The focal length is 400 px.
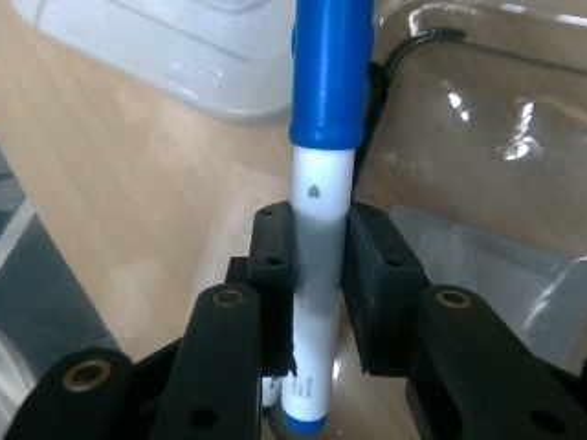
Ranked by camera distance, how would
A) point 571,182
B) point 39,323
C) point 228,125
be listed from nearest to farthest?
point 571,182
point 228,125
point 39,323

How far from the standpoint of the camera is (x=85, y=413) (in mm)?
51

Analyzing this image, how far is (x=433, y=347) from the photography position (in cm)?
6.5

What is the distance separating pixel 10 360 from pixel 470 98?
9.71 inches

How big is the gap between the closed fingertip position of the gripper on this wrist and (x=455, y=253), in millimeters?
64

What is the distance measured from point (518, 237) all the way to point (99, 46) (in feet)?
0.606

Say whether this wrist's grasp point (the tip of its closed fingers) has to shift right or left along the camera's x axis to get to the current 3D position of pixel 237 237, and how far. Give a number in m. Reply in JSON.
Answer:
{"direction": "left", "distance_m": 0.028}

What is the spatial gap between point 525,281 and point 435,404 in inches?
3.73

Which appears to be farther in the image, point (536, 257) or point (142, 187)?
point (142, 187)

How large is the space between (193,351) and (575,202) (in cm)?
13.7

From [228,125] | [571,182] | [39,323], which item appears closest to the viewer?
[571,182]

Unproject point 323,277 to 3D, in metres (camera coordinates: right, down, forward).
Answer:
(0.007, 0.014, 0.100)

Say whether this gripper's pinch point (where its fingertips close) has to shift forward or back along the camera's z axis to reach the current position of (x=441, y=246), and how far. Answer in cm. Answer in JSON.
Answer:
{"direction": "forward", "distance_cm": 3.4}

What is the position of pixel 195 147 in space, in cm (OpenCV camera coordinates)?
(-4.2, -3.1, 16.8)

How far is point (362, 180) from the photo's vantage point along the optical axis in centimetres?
15.2

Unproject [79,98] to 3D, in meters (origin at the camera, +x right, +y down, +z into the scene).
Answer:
(-0.099, -0.056, 0.179)

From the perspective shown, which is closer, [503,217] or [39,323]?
[503,217]

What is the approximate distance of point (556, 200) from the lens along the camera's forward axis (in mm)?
138

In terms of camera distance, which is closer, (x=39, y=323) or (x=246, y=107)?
(x=246, y=107)

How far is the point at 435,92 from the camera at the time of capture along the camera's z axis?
0.145 m

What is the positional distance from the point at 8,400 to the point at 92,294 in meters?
0.084

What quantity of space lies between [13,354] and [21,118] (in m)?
0.121

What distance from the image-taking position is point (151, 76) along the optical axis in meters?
0.166

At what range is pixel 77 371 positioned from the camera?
58mm

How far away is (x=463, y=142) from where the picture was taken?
0.144 meters

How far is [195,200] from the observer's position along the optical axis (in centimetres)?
16.9

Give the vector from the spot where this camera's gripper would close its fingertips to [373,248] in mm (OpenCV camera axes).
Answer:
(12, -1, -30)
